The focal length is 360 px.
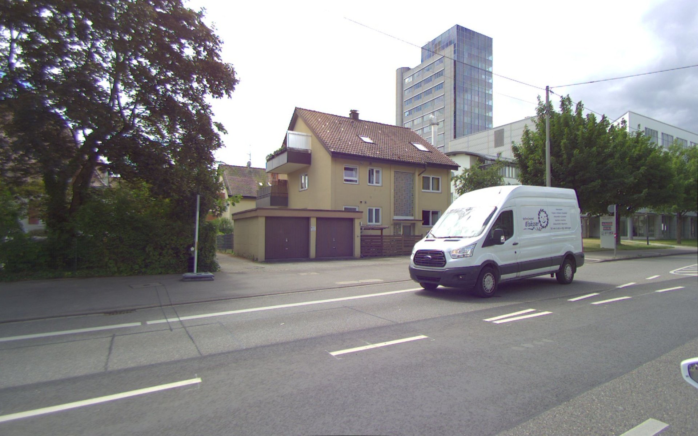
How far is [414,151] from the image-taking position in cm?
2843

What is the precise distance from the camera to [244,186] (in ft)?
158

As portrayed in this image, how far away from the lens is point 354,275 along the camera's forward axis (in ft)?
39.8

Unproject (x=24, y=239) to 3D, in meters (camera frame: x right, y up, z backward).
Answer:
(-9.50, -0.53, -10.41)

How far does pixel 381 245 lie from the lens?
22.2 m

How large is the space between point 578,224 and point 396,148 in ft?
59.5

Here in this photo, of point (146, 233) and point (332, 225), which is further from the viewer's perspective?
point (332, 225)

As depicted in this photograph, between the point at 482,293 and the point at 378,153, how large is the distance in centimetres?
1815

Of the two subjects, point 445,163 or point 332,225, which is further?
point 445,163

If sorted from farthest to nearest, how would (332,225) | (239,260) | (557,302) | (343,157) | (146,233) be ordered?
(343,157), (332,225), (239,260), (146,233), (557,302)

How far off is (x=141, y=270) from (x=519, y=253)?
11298 mm

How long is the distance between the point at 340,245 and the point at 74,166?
508 inches

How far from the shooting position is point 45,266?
1136 centimetres

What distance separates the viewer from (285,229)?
1895 cm

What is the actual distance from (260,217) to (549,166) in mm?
20311

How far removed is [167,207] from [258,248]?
16.2 ft

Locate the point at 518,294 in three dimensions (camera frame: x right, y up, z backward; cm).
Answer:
(381, -162, -818)

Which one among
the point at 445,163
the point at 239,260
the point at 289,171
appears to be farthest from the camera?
the point at 289,171

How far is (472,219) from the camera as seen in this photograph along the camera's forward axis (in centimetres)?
1055

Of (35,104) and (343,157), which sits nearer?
(35,104)

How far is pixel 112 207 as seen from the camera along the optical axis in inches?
450

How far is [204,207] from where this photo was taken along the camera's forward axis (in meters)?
11.8

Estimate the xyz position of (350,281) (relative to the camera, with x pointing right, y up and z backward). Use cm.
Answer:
(-2, -175, -1069)
